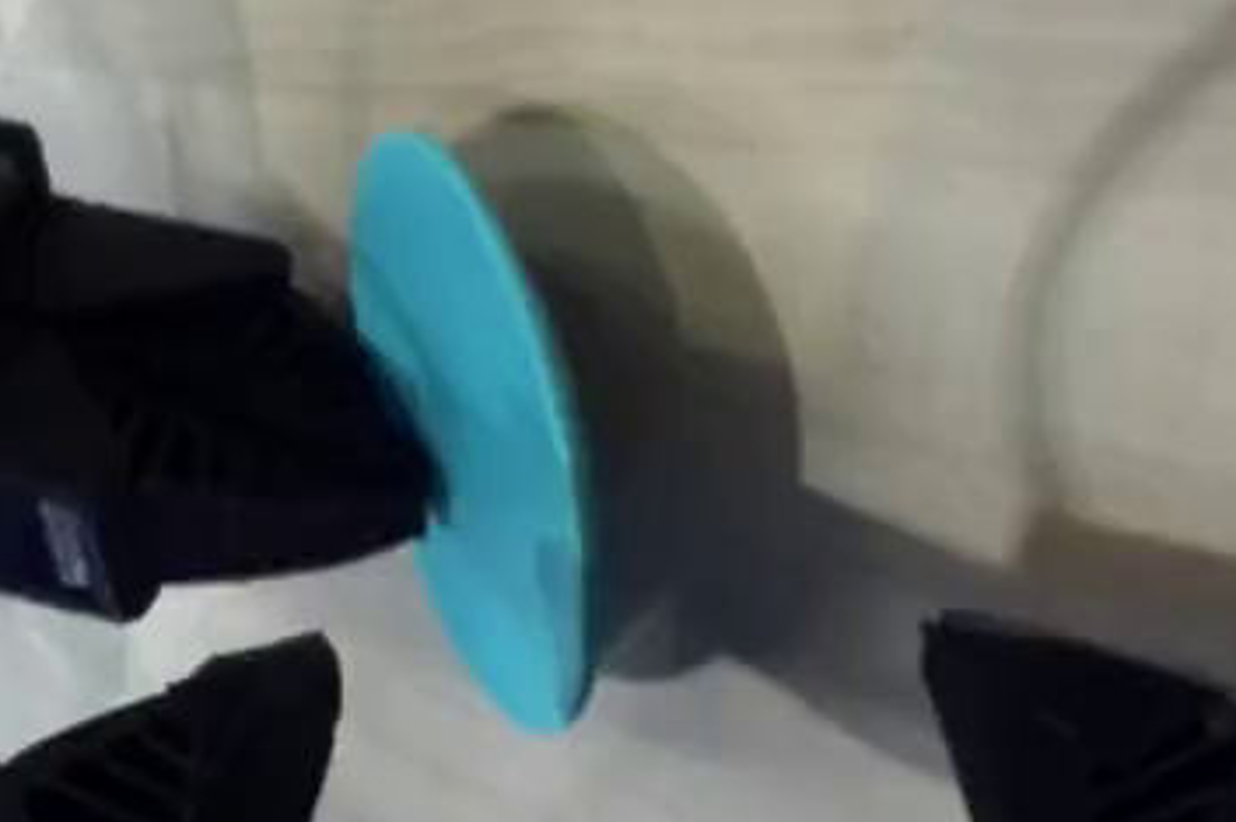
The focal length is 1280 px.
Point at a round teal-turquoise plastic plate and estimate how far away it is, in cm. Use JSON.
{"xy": [449, 316], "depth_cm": 23.0}
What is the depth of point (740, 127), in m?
0.211
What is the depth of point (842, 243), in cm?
20.5
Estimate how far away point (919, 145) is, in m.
0.191
